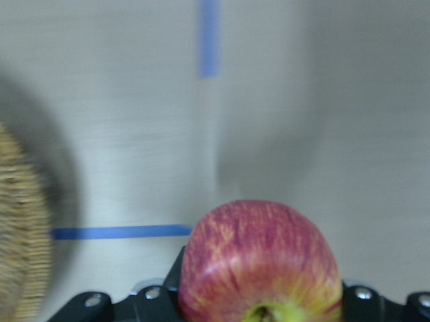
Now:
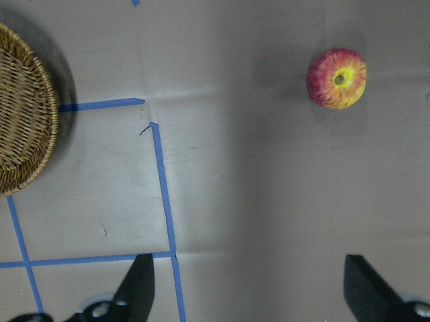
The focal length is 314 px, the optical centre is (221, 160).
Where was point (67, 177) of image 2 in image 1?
out of view
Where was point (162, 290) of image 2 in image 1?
out of view
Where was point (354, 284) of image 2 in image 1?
on the gripper
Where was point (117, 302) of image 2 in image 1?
on the gripper
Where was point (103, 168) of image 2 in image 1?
out of view
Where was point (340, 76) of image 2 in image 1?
out of view
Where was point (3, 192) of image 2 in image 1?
out of view
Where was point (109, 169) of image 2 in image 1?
out of view
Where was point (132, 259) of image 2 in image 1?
out of view
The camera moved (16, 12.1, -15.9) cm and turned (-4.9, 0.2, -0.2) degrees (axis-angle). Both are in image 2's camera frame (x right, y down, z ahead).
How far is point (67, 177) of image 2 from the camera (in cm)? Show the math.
In image 1: out of view, so can't triangulate
Depth by eye: about 45.1 cm
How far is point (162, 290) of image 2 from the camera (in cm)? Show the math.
In image 1: out of view, so can't triangulate
Depth by eye: about 49.2 cm
